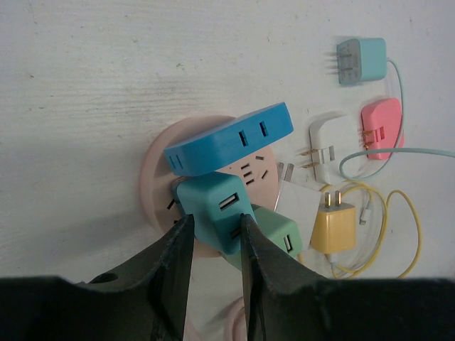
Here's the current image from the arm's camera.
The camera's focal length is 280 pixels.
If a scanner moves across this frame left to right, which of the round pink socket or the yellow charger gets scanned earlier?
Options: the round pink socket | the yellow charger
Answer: the round pink socket
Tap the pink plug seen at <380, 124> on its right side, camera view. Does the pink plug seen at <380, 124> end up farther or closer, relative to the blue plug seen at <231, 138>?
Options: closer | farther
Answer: closer
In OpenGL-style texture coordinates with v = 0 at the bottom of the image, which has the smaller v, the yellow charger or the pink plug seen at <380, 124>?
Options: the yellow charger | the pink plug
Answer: the yellow charger
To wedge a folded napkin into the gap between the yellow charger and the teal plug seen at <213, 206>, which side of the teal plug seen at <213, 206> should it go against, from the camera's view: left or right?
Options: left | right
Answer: right
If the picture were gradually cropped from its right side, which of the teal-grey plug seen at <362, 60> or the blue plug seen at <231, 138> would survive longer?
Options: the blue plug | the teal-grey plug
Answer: the blue plug
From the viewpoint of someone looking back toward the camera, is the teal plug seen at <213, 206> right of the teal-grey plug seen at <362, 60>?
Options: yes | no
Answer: yes
